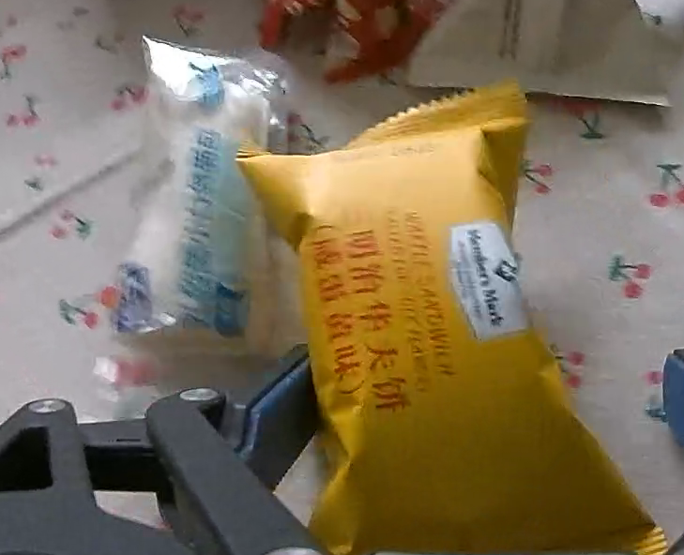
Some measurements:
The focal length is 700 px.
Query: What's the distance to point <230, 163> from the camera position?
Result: 182 millimeters
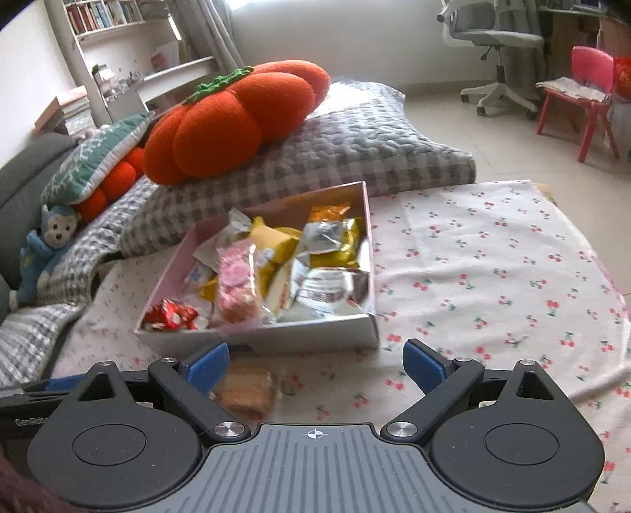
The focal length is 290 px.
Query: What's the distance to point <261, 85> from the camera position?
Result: 368 millimeters
